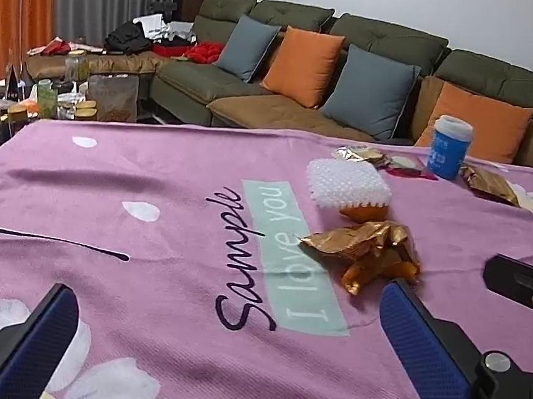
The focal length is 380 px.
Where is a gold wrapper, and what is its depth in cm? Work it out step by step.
Position in the image: (359, 149)
Endpoints: (336, 149), (387, 160)
Size in pixels = √((387 − 336)² + (160 − 149)²) = 52 px
True size ≈ 6.8 cm
Distance = focal length × true size / size in pixels = 380 × 6.8 / 52 = 49.7 cm
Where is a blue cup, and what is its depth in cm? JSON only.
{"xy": [454, 135], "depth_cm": 43.0}
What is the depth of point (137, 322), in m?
0.20
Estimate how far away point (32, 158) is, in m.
0.36
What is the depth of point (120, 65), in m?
2.32
